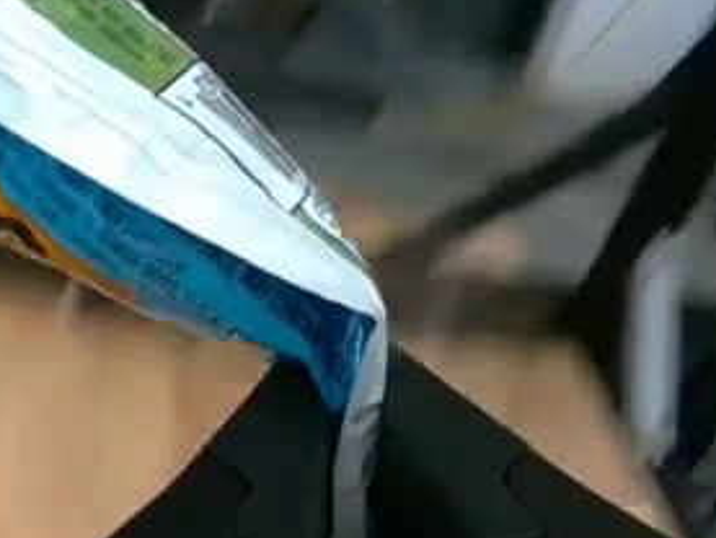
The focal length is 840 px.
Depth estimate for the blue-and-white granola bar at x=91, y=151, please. Approx. 3.5 in.
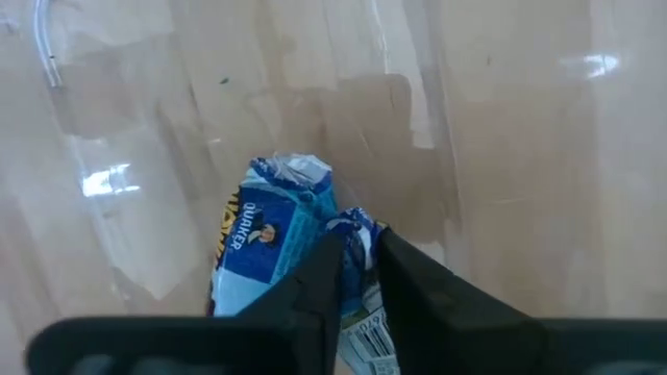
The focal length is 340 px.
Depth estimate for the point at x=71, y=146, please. Approx. 5.5 in.
